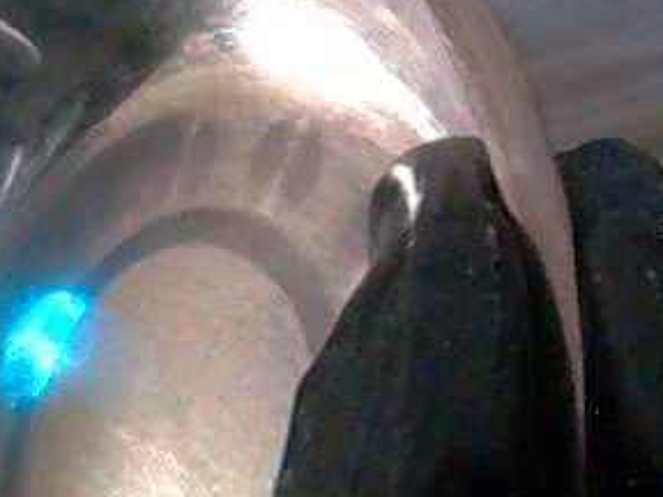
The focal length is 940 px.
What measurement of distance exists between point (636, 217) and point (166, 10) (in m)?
0.102

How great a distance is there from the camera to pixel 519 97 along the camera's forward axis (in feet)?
0.271

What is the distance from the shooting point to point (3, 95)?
17.3 centimetres

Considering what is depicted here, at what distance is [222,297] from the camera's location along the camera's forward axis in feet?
0.486

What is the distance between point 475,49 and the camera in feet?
0.281

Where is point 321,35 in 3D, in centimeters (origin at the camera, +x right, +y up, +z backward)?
(-0.1, 3.1, -13.4)

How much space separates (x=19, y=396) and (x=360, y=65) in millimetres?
86

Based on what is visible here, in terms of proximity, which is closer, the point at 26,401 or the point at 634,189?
the point at 634,189

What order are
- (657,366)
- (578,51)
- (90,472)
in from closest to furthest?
1. (657,366)
2. (90,472)
3. (578,51)

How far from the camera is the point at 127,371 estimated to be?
0.511 feet

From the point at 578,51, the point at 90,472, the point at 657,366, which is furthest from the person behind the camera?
the point at 578,51

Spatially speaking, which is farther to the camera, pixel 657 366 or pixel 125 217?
pixel 125 217

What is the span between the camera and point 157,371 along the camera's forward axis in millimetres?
151

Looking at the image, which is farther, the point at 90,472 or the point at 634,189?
the point at 90,472

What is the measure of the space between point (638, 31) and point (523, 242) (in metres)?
0.143

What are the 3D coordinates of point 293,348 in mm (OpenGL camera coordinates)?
(-5, -14, -134)

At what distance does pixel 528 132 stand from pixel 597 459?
1.15 inches

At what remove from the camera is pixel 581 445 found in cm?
6.8

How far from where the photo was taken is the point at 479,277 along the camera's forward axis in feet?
0.230

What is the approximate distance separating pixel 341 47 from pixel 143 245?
53 millimetres

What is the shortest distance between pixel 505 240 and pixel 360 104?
62 millimetres

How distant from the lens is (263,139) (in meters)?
0.147

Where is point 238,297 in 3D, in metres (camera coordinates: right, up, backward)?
(-0.014, -0.007, -0.146)
